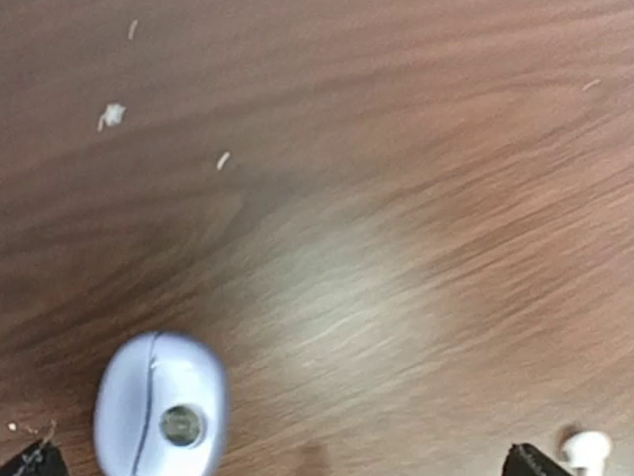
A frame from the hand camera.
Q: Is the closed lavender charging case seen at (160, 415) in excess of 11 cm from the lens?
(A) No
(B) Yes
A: (B)
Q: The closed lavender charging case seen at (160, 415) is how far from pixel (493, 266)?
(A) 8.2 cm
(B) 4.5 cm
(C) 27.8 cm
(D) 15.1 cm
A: (D)
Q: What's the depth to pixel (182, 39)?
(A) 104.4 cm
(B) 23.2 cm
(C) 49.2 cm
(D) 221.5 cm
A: (B)
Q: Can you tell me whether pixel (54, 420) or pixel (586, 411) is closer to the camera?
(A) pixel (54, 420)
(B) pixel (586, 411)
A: (A)
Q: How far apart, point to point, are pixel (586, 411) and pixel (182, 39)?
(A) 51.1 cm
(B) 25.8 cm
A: (B)
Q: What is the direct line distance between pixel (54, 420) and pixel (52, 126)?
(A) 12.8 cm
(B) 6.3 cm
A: (A)
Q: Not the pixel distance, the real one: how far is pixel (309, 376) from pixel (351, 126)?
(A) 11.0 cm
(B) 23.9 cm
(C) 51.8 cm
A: (A)
